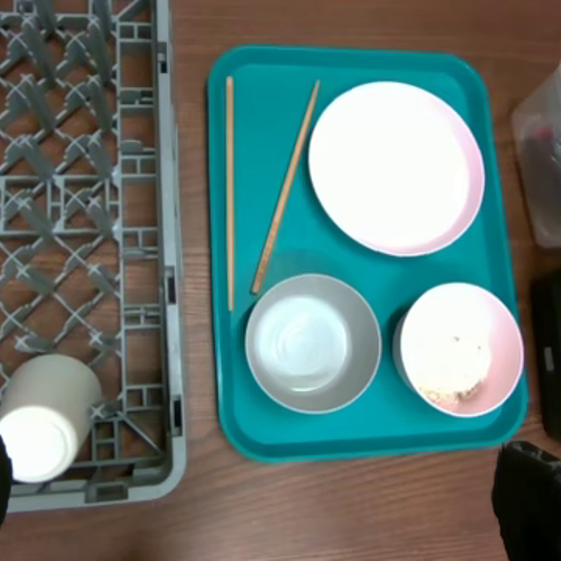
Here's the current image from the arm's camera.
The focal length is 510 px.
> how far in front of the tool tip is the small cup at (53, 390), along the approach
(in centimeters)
21.7 cm.
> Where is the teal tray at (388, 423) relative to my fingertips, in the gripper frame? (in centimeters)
12.8 cm right, then 26.0 cm down, then 30.3 cm forward.
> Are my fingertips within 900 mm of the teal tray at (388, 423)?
Yes.
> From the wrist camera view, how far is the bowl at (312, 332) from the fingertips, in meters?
0.389 m.
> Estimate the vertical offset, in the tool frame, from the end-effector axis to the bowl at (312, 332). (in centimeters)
18.2 cm down.
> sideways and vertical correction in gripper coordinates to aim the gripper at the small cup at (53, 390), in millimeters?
142 mm left, then 155 mm down.
